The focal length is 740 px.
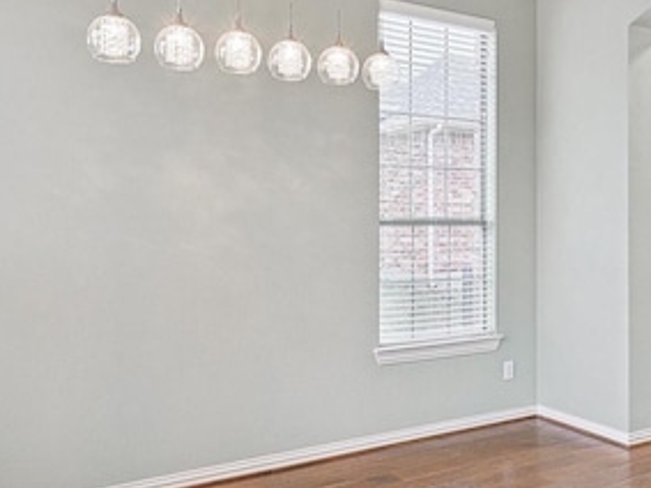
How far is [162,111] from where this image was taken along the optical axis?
12.0 feet

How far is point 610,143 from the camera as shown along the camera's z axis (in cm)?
428

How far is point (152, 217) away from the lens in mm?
3655

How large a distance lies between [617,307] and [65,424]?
10.0 feet

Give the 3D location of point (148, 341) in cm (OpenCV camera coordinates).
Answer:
(-84, 47, 367)

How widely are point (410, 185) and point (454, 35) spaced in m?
1.00

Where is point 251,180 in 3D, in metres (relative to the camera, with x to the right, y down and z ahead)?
(-0.37, -0.33, 3.89)

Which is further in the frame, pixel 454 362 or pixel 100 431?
pixel 454 362

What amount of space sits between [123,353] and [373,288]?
142 cm

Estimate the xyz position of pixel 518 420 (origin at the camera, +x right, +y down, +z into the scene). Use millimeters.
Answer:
(1295, 1170, 4835)

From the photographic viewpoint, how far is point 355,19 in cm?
415

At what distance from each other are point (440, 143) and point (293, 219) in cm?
112

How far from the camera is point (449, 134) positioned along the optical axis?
4.54m

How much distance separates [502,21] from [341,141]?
1467 mm

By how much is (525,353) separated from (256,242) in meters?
2.07

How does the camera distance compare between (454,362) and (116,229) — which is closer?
(116,229)

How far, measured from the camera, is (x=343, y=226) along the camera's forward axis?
4170 millimetres

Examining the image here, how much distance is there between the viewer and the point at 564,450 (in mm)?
4216

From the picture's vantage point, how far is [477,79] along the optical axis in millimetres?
4612

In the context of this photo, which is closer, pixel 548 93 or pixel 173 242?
pixel 173 242

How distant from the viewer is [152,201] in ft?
12.0
